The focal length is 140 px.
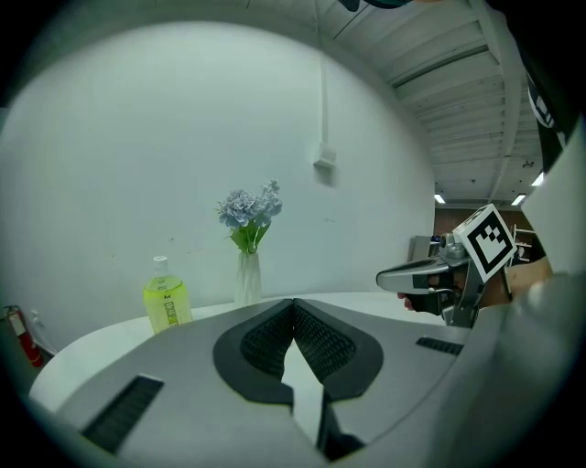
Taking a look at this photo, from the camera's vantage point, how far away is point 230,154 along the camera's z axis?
40.1 centimetres

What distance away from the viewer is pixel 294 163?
49.7 centimetres

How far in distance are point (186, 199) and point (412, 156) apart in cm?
167.5

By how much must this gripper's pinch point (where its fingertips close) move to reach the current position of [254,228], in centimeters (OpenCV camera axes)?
(-8.6, -6.0, 17.6)

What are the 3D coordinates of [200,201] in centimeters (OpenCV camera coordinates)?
(-28.1, -9.3, 38.4)

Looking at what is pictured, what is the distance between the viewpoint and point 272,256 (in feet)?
1.64

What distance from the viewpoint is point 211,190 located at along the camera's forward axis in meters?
0.39

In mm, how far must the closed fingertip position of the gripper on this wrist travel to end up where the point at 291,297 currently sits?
469

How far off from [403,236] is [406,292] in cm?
107.3

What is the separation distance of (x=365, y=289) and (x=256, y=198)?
86.5 cm

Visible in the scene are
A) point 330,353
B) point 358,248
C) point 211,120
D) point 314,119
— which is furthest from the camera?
point 358,248

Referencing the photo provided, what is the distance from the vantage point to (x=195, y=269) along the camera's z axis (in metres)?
0.39

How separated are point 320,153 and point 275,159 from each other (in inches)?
7.17

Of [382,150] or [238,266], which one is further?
[382,150]

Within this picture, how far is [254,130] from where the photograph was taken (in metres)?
0.42

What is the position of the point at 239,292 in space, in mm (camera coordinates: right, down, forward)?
(-129, 154, 316)

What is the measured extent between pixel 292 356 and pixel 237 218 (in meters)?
0.34

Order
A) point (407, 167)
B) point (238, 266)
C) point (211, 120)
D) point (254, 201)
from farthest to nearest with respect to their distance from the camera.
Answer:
point (407, 167)
point (211, 120)
point (238, 266)
point (254, 201)

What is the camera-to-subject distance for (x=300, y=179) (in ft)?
1.69

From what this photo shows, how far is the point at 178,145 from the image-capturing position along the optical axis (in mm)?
326

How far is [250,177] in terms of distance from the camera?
0.44m

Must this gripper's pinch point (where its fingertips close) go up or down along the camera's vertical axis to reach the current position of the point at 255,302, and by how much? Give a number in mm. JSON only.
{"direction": "down", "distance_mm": 129}

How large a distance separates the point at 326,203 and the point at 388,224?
1.798 feet

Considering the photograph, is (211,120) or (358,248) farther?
(358,248)

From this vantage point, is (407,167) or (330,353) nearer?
(330,353)

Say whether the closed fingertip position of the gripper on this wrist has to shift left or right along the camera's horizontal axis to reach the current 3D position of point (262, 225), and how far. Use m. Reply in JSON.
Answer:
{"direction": "left", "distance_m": 0.071}

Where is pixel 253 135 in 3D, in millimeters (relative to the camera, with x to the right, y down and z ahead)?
(-133, -337, 422)
